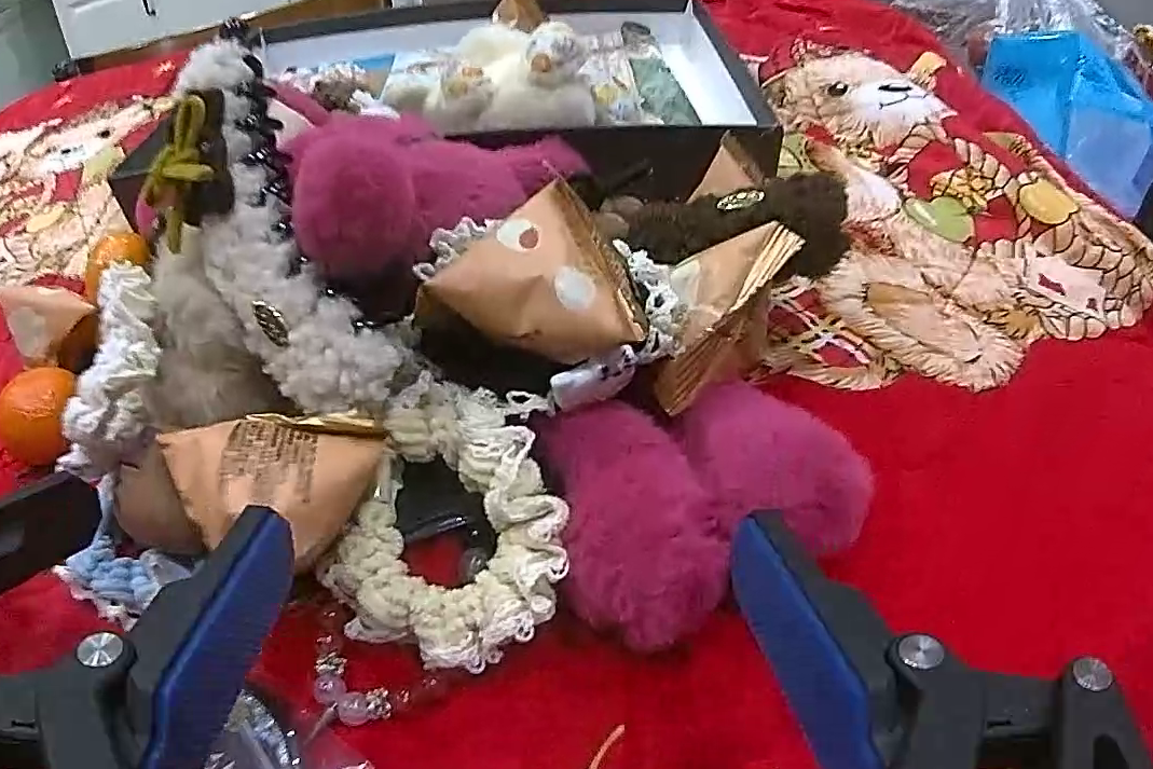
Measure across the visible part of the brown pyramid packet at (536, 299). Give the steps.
Real size: about 3.9 cm
Edges: (486, 234), (583, 360)
Apparent size = sqrt((583 - 486)^2 + (360 - 234)^2) = 159 px
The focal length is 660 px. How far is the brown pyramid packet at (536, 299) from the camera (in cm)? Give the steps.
Depth = focal length * real size / apparent size = 660 * 3.9 / 159 = 16.2 cm
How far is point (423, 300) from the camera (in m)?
0.157
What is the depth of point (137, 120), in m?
0.431
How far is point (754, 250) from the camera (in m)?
0.167
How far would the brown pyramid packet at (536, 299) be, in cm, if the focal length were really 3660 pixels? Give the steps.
Depth = focal length * real size / apparent size = 3660 * 3.9 / 159 = 89.8 cm
